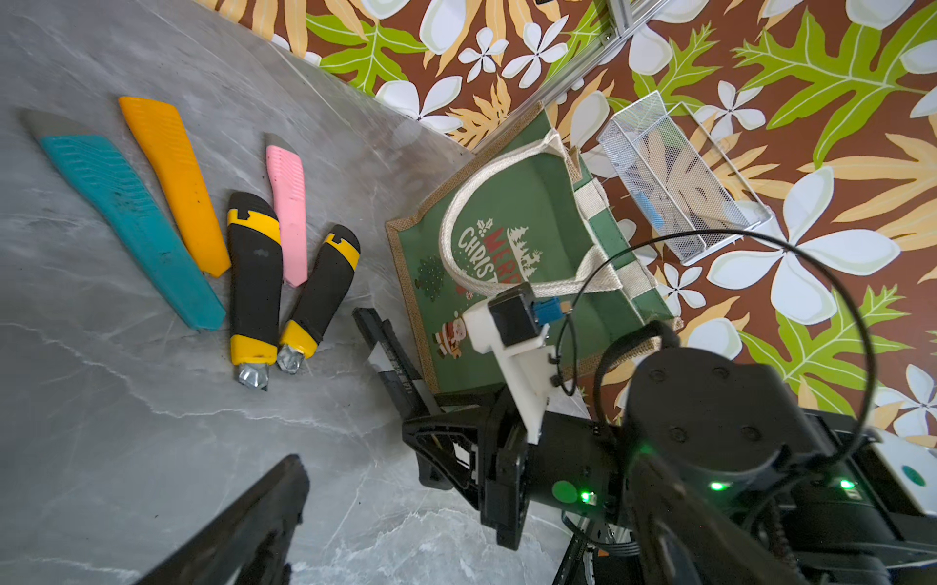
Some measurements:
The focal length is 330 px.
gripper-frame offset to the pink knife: left by 183 millimeters; up by 43 millimeters; forward by 287 millimeters
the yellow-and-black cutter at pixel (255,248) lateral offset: left by 174 millimeters
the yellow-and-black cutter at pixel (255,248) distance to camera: 270 millimeters
